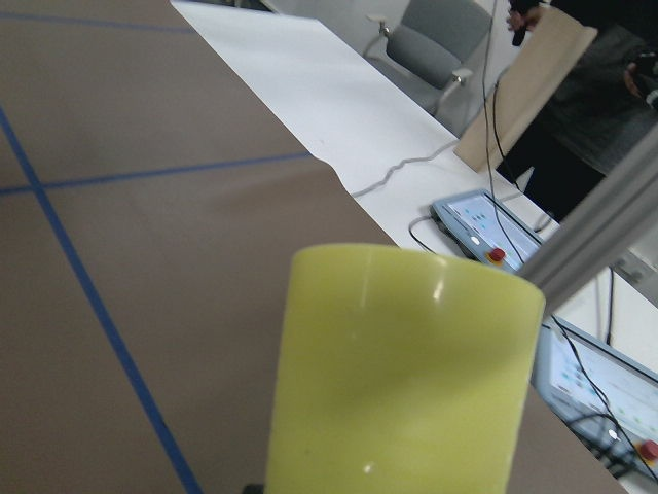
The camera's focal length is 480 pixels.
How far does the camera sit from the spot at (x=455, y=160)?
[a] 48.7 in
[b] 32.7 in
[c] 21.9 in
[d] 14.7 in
[a] 48.7 in
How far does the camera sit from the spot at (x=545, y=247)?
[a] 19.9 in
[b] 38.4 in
[a] 19.9 in
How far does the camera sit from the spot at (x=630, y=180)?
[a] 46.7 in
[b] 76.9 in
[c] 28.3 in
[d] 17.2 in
[d] 17.2 in
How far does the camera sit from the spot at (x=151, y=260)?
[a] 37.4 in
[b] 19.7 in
[b] 19.7 in
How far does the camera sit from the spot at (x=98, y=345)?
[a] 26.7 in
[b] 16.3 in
[b] 16.3 in
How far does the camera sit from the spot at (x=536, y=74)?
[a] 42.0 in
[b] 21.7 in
[a] 42.0 in
